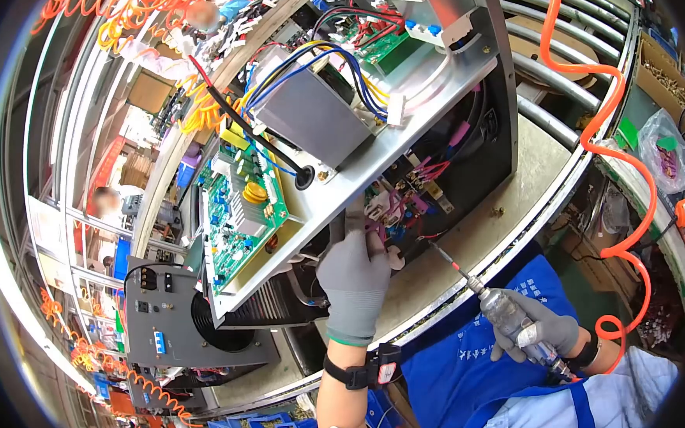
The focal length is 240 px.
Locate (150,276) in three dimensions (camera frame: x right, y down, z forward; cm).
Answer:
(-48.7, 16.4, 44.6)

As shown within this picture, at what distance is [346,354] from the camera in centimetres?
24.9

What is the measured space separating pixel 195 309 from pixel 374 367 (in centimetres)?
47.8

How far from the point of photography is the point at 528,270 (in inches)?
15.52

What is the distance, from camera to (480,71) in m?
0.166

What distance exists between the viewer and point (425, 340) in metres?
0.496

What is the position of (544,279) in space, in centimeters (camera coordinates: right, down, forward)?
(41.9, 14.5, 35.5)

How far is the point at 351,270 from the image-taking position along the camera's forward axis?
24.3 cm

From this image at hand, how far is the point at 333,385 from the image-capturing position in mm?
248

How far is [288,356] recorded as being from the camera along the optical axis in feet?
1.903

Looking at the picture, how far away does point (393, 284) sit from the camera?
0.468 metres

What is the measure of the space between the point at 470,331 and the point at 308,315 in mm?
369

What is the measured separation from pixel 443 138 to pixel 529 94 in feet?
2.109

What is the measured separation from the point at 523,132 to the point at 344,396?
570 millimetres

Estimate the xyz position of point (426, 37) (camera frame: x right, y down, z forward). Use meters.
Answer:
(0.076, -0.162, 0.166)

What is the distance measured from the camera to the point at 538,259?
39.0cm
